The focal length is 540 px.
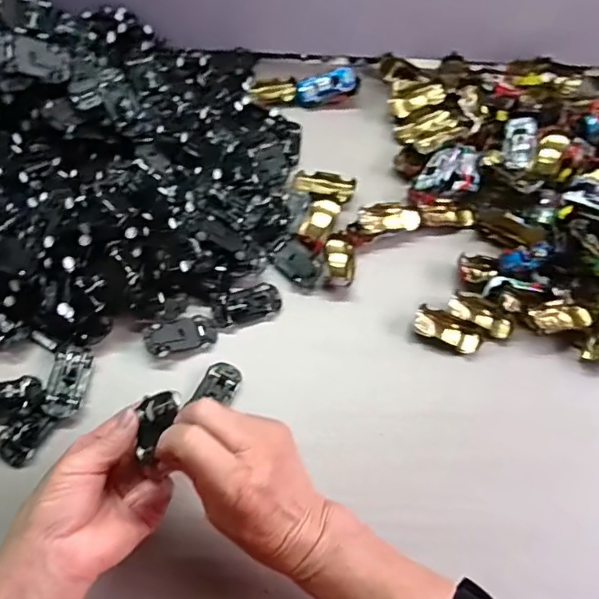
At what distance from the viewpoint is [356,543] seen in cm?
31.8

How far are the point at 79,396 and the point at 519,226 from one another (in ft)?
1.42

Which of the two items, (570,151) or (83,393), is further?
(570,151)

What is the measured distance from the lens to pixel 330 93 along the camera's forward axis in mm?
626

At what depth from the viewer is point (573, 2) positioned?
118.7 cm

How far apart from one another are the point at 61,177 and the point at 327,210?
261mm

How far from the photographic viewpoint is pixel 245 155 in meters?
0.56

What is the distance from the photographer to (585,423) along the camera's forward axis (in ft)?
1.60

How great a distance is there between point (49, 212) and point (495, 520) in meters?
0.47

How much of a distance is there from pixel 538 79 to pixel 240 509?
21.78 inches

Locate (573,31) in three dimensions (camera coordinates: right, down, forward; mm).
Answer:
(552, -536, 1197)

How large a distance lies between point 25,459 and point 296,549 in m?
0.24

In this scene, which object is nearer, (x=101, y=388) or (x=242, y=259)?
(x=101, y=388)

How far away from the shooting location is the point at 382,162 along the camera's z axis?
1.973 ft

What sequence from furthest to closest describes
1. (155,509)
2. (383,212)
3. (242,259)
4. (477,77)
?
1. (477,77)
2. (383,212)
3. (242,259)
4. (155,509)

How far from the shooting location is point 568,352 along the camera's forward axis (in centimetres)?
50.7

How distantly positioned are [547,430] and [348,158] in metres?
0.34

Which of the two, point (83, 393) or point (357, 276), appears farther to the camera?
point (357, 276)

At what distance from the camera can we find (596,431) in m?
0.49

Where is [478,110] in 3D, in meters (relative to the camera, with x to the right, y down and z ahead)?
(0.200, -0.209, 0.648)

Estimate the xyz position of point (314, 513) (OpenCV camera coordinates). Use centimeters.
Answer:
(0.9, 13.5, 32.6)

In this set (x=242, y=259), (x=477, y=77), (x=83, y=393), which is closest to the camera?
(x=83, y=393)

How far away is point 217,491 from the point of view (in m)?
0.28
